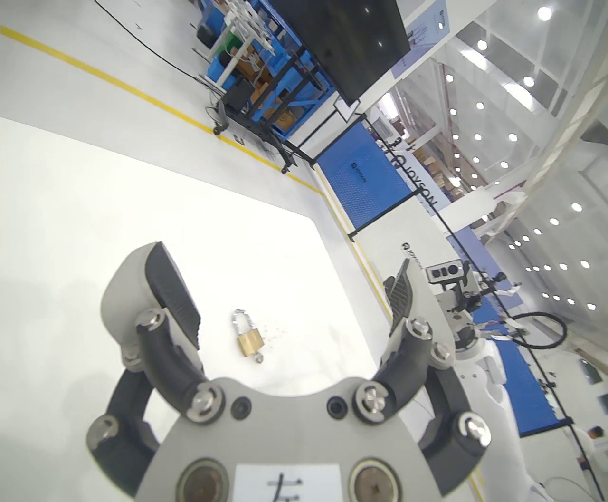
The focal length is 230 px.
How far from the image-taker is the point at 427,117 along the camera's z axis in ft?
19.29

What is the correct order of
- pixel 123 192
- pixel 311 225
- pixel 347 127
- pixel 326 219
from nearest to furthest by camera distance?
pixel 123 192 < pixel 311 225 < pixel 326 219 < pixel 347 127

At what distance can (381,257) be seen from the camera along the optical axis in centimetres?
327.5

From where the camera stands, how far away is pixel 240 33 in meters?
2.84

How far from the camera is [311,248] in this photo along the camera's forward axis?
74.4 cm

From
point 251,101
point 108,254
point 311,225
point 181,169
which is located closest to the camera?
point 108,254

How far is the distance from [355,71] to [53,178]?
2.75 m

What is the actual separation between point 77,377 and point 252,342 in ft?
0.75

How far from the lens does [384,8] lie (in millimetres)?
1746

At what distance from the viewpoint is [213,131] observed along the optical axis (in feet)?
6.90

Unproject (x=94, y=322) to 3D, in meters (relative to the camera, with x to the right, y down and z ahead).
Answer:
(-0.224, 0.079, 0.241)

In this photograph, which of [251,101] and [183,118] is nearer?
[183,118]

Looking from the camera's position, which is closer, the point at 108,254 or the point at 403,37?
the point at 108,254

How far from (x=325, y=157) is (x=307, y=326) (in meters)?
3.78

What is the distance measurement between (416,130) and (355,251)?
4.91 metres

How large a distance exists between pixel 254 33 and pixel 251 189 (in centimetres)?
179.3

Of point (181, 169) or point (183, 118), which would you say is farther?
point (183, 118)

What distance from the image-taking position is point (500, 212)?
5.29 meters

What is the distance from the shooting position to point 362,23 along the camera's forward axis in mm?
1801

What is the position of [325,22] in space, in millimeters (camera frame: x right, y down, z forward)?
(240, -1828, 1697)

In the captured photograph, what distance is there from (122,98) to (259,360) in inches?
78.24

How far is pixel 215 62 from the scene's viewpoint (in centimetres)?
265.3

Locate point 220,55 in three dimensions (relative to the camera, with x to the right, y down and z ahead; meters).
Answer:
(-0.909, -2.380, 2.627)
